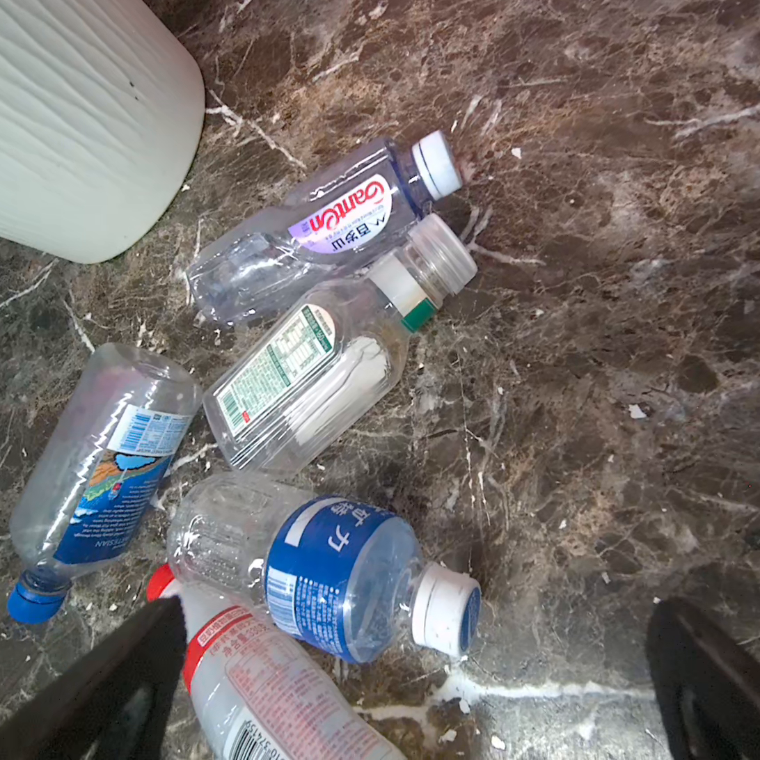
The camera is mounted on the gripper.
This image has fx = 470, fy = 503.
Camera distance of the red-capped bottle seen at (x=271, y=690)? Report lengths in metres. About 0.217 m
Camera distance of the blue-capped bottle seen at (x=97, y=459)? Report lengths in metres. About 0.287 m
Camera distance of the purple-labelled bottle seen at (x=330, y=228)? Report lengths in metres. About 0.264 m
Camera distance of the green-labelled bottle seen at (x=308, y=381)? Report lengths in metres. About 0.236 m
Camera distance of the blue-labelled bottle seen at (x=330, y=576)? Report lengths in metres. About 0.202 m
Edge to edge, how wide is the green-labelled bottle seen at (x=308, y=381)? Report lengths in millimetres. About 66 mm
